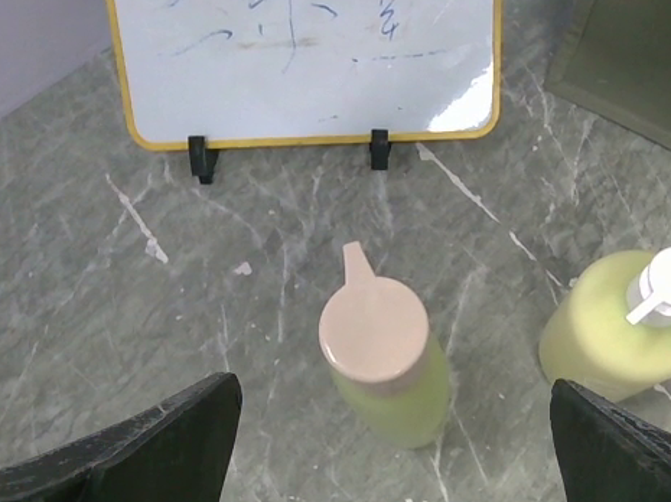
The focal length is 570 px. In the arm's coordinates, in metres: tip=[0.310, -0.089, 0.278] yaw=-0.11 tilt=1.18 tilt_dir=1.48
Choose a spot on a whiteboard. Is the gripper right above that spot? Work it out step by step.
Whiteboard: pixel (237, 56)
Where the gripper would land: (427, 459)
Error right in the image ≈ -0.143 m
Error up in the image ≈ 0.300 m
Image right, in the arm's axes = (cos(yaw), sin(yaw)) = (cos(-0.11), sin(-0.11)) = (0.994, -0.110)
Image up, in the arm's axes = (-sin(yaw), cos(yaw)) = (0.110, 0.994)
Move = error right × image right + error up × image up = -0.143 × (0.994, -0.110) + 0.300 × (0.110, 0.994) = (-0.109, 0.314) m
Target = tip + move = (0.310, -0.089) + (-0.109, 0.314) = (0.201, 0.225) m
Distance to move = √((-0.109)² + 0.314²) = 0.332 m
Lined up (within 0.02 m)? 0.332 ≥ 0.02, so no
